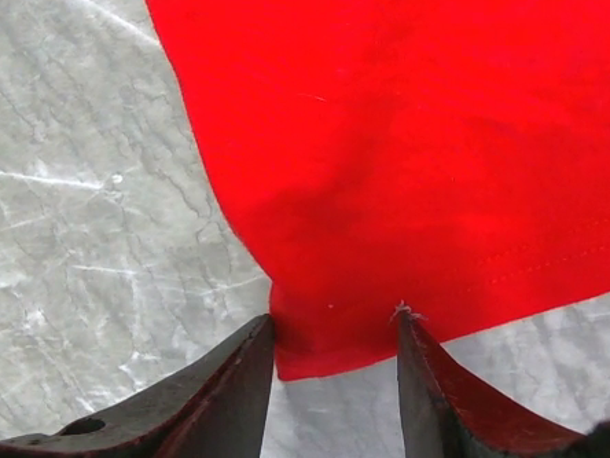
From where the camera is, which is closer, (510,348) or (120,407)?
(120,407)

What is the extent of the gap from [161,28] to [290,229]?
0.06 meters

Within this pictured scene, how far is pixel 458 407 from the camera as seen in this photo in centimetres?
8.1

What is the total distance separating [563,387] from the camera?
0.493ft

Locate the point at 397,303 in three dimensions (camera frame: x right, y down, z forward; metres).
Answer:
(0.026, 0.020, 0.146)

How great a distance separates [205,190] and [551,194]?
8.7cm

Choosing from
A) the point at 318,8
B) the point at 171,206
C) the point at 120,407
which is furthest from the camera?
the point at 171,206

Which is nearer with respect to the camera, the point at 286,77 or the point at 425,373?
the point at 425,373

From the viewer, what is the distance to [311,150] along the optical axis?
133 millimetres

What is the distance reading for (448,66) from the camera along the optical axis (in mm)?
123

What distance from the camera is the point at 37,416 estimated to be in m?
0.18

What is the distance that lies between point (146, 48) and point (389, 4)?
57mm

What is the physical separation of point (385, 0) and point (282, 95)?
3.1cm

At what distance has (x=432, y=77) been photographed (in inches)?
4.89

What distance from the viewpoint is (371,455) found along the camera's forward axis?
0.552ft

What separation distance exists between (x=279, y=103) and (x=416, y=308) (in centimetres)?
6.5

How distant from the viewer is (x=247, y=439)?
4.56 inches

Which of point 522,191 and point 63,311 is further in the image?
point 63,311

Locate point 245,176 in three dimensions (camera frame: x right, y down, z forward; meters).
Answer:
(-0.015, -0.013, 0.138)

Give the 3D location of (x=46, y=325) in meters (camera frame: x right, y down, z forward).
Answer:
(-0.076, 0.028, 0.163)

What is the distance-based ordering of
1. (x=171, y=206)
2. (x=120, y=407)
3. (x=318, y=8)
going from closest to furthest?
(x=120, y=407) < (x=318, y=8) < (x=171, y=206)

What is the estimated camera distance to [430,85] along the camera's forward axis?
12.5 centimetres

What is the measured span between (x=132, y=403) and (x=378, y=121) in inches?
3.20
